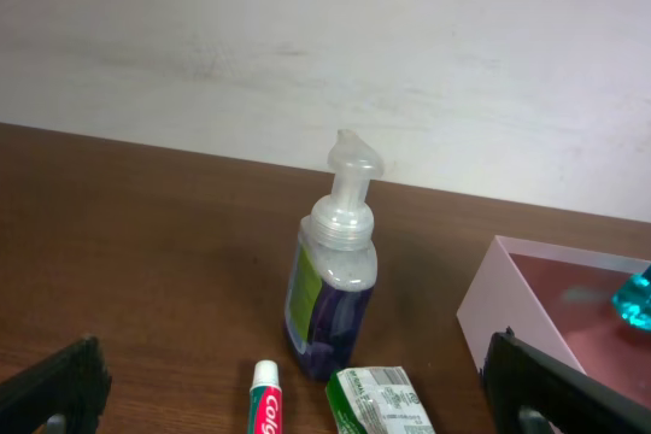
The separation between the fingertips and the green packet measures 17.0 cm.
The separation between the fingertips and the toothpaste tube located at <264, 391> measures 17.4 cm.
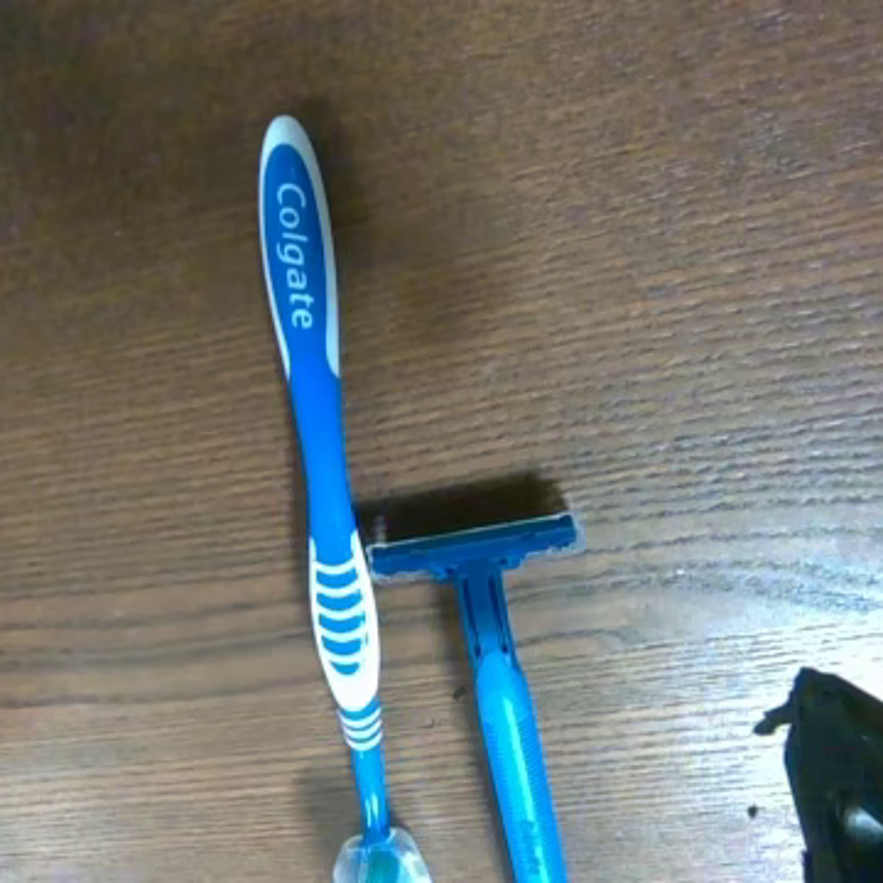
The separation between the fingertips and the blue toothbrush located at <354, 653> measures 6.8 cm.
